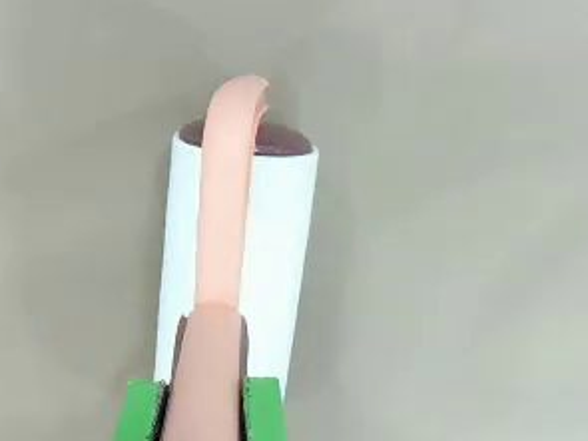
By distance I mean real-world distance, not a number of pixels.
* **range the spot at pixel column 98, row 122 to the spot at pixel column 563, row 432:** 26 centimetres
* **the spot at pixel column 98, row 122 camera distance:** 23 centimetres
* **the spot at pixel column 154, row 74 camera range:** 23 centimetres
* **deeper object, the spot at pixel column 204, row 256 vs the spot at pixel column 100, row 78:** the spot at pixel column 100, row 78
